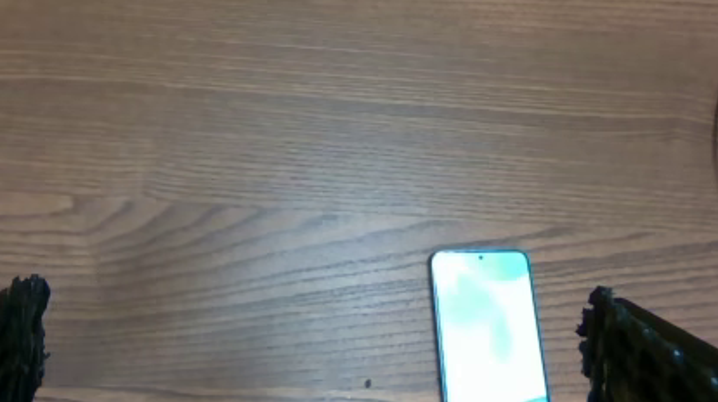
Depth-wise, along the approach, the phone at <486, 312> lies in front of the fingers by 9.1 inches.
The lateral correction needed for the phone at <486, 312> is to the right.
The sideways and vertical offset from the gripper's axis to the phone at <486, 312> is 4.6 inches right and 8.9 inches down.
